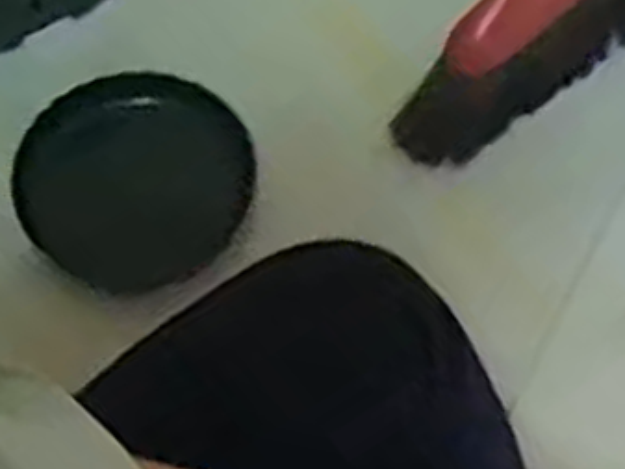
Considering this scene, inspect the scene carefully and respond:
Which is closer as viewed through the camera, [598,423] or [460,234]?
[598,423]

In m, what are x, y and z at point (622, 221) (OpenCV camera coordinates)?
(0.209, -0.009, 0.861)

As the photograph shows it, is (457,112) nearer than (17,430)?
No

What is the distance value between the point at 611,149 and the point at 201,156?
0.287m

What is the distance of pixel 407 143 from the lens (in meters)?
0.882

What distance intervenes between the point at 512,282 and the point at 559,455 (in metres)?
0.129

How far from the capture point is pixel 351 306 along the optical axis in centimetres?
65.2

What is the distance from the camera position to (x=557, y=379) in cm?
79.1

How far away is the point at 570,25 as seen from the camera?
0.921 meters

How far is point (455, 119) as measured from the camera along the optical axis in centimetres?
88.4

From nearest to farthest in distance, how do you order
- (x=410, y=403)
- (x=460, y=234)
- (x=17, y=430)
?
(x=17, y=430) < (x=410, y=403) < (x=460, y=234)

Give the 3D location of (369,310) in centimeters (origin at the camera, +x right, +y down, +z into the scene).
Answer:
(2.9, 3.9, 64.7)

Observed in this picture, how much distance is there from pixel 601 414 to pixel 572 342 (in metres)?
0.051

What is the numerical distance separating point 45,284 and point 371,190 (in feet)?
0.805

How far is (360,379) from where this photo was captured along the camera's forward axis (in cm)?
62.9

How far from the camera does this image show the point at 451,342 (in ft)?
2.091

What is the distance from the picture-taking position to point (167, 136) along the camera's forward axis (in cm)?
89.0

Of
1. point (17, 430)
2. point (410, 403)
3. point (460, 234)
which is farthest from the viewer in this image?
point (460, 234)

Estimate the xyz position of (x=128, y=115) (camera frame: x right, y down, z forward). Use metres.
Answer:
(-0.129, -0.083, 0.887)

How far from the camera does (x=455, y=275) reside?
87.2cm

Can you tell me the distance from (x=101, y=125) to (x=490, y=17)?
0.280 m

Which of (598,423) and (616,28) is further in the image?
(616,28)

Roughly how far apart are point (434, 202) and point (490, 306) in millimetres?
89
